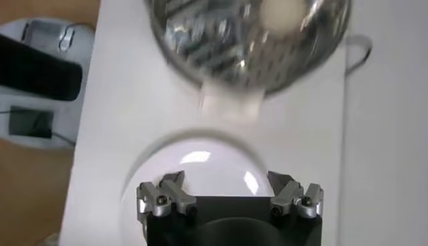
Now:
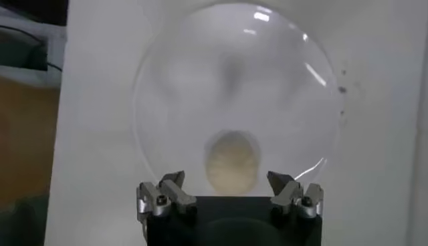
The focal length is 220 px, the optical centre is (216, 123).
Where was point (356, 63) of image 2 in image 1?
[287, 171]
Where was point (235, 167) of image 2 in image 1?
out of view
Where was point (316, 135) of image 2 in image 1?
hidden
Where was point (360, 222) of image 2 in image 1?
out of view
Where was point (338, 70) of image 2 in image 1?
hidden
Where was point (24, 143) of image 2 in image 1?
[23, 198]
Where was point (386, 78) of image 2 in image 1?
[311, 181]
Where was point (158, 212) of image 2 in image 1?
on the gripper
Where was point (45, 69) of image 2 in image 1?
[49, 138]
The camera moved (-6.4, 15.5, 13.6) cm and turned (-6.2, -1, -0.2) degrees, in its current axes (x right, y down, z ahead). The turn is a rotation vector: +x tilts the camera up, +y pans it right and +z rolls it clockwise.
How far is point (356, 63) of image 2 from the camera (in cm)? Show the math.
Match in image 1: (287, 171)
Lens distortion: small
Corrected for the turn = (287, 171) rotated by (6.2, 1, 0.2) degrees = (290, 147)
Disparity in y = 147 - 63 = 84 px
Pixels from centre = 147 - 123 = 24 px
Depth = (focal length * move down - pixels from centre * move ahead) / disparity = (220 * 15.5 - 24 * 13.6) / 84 = (3410 - 326.4) / 84 = 3083.6 / 84 = 36.7 cm
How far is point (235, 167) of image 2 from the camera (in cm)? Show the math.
Match in image 1: out of view, so can't triangulate
Depth by eye ≈ 34.3 cm
